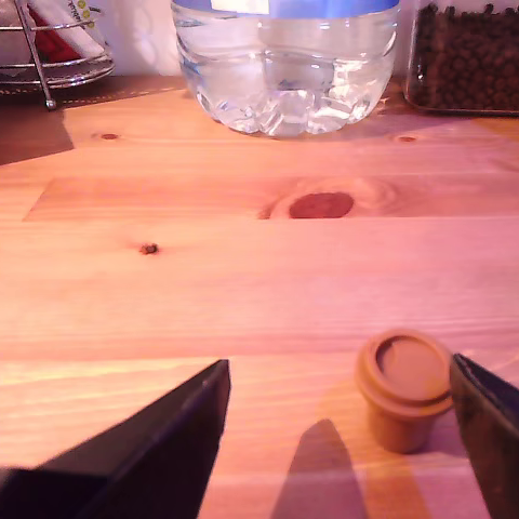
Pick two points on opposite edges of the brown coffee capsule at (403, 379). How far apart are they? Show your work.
Actual size ≈ 3.8 cm
Edge pixels: (402, 329), (405, 452)
Apparent size = sqrt((405 - 402)^2 + (452 - 329)^2) = 123 px
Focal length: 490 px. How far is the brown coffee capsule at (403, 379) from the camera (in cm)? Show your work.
Depth = focal length * actual size / apparent size = 490 * 3.8 / 123 = 15.1 cm
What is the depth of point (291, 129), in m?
0.34
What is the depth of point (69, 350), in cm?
18.5
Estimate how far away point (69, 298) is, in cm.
20.9
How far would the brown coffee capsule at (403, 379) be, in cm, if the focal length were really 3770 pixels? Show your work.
Depth = focal length * actual size / apparent size = 3770 * 3.8 / 123 = 116.5 cm
